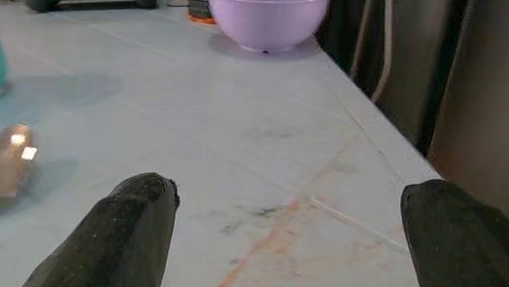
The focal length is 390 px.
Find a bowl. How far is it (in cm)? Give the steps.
Pixel: (262, 25)
Edge pixels: (217, 21), (319, 24)
Apparent size = sqrt((319 - 217)**2 + (24 - 21)**2) = 102 px
Real size ~ 11.9 cm
Depth = focal length * real size / apparent size = 390 * 11.9 / 102 = 45.5 cm
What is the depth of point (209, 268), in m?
0.184
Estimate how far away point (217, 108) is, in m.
0.335
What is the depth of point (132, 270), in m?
0.068
